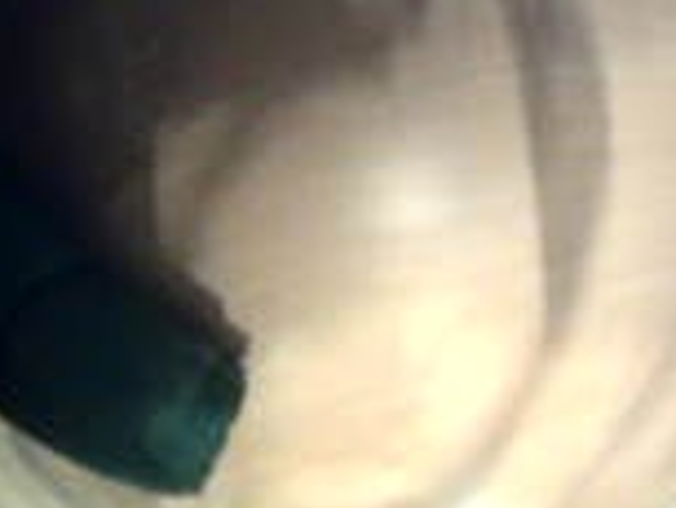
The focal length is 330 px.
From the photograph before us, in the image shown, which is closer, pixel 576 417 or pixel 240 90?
pixel 240 90

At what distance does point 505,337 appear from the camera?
0.059 metres

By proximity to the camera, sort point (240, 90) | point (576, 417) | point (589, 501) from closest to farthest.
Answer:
point (240, 90), point (576, 417), point (589, 501)

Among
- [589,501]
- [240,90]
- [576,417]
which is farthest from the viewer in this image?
[589,501]

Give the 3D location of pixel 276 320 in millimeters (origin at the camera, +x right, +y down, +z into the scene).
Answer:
(-11, 11, 59)

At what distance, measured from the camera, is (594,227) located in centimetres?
4.9

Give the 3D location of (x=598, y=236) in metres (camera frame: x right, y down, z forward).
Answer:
(0.048, -0.004, 0.050)

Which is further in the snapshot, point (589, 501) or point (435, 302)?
point (589, 501)

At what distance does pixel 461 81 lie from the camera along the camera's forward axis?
0.143 feet

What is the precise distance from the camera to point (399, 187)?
0.164ft

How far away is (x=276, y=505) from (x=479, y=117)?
0.343 feet

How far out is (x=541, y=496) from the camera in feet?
0.271

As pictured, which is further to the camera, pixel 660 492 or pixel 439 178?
pixel 660 492

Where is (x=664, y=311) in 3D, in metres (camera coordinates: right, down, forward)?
(0.080, 0.014, 0.055)

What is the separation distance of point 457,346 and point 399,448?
3.1cm

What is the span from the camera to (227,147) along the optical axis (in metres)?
0.050

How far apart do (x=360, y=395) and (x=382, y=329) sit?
17mm

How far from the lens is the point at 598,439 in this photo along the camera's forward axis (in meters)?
0.072

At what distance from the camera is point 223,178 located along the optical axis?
0.168ft

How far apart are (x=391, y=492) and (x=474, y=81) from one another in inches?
3.83

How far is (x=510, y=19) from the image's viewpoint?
0.039 m
